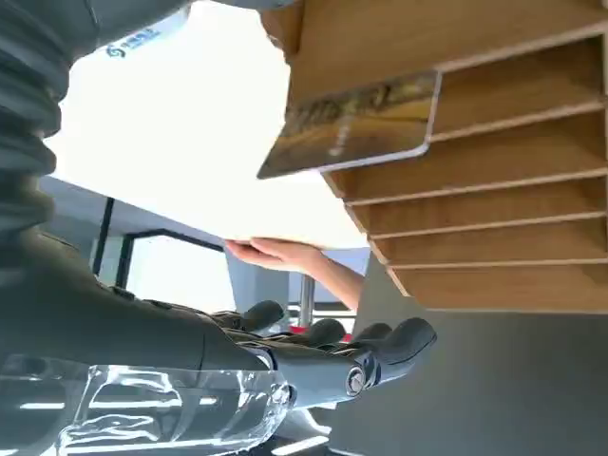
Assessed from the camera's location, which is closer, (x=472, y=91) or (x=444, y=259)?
(x=472, y=91)

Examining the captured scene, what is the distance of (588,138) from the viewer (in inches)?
5.35

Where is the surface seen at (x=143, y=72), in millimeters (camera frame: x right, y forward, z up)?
(-94, 250, 92)

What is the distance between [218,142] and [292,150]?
226 millimetres

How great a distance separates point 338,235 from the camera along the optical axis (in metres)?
0.644

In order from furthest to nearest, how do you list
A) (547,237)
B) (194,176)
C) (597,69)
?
(194,176), (547,237), (597,69)

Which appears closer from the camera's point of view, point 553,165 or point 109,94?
point 553,165

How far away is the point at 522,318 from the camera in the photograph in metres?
0.287

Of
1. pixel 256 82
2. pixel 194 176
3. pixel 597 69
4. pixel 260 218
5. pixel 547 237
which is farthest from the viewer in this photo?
pixel 260 218

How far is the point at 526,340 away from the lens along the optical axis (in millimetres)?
278

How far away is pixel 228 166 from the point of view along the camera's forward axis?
39.3cm

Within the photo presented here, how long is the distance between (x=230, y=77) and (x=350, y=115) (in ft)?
0.473

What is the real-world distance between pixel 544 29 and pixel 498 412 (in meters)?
0.247

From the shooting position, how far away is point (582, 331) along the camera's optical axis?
0.263 metres

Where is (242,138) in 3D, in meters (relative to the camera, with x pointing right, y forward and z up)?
(-0.048, 0.331, 0.071)

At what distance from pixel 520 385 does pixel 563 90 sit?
21.8cm

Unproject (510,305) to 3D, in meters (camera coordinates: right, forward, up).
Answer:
(0.106, 0.203, -0.040)

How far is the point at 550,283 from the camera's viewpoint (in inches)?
7.68

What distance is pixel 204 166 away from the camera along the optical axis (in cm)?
39.7

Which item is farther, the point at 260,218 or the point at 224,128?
the point at 260,218

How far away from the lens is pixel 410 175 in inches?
6.69

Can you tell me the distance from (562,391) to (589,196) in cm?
16.6

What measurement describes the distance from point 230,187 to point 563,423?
360mm
